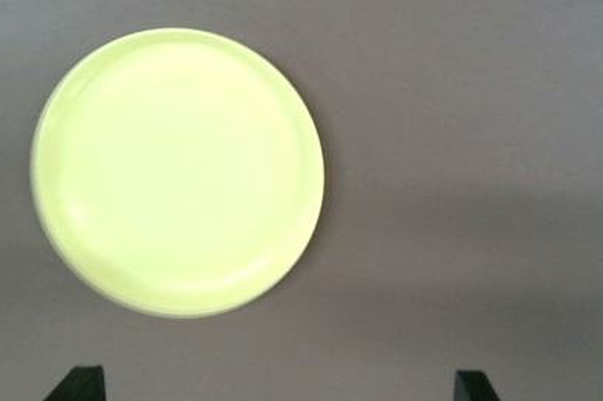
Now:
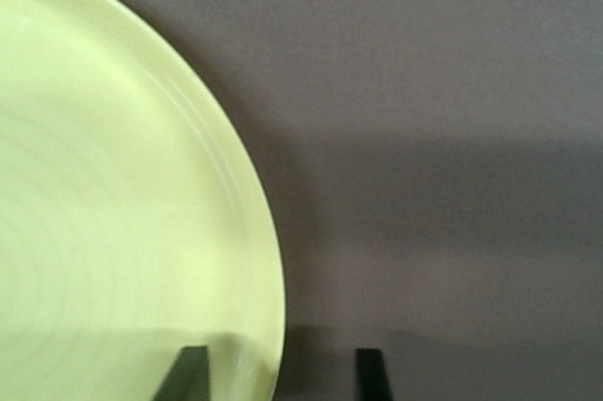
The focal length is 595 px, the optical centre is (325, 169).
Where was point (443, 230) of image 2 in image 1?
[389, 148]
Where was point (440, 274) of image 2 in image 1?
[388, 167]
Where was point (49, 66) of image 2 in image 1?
[230, 80]
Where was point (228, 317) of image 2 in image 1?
[299, 183]
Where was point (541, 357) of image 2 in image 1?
[434, 205]
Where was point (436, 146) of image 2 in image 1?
[386, 112]
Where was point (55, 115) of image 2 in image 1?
[232, 99]
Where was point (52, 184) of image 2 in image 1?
[229, 127]
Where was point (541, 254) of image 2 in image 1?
[432, 159]
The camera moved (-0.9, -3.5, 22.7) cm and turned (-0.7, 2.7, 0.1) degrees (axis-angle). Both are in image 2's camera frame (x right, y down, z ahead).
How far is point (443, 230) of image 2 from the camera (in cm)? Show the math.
In image 1: (389, 148)
Lens distortion: small
With the camera's turn undone = (389, 148) rotated by (0.7, -2.7, -0.1) degrees = (361, 141)
Shift in y = 141 - 230 = -89 px
Pixels from centre = 141 - 169 = -28 px
Depth = (focal length * move down - pixels from centre * move ahead) / shift = (595 * (-3.5) - (-28) * 22.7) / (-89) = (-2082.5 - (-635.6)) / (-89) = -1446.9 / (-89) = 16.3 cm
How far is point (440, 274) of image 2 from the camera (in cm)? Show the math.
In image 1: (388, 167)
Lens distortion: small
With the camera's turn undone = (388, 167) rotated by (0.7, -2.7, -0.1) degrees = (360, 160)
Shift in y = 160 - 274 = -114 px
Pixels from centre = 160 - 169 = -9 px
Depth = (focal length * move down - pixels from centre * move ahead) / shift = (595 * (-3.5) - (-9) * 22.7) / (-114) = (-2082.5 - (-204.3)) / (-114) = -1878.2 / (-114) = 16.5 cm
